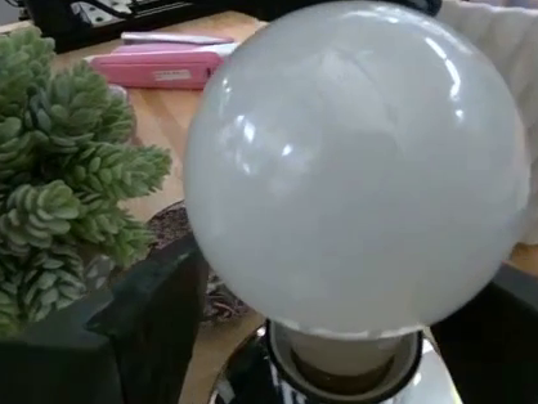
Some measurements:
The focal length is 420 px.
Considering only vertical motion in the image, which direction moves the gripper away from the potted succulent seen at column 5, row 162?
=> Down
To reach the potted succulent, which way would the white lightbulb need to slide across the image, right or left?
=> Left
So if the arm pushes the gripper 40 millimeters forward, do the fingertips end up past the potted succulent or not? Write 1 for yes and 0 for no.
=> 1
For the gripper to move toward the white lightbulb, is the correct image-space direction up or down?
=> Up
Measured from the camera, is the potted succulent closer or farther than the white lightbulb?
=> Farther
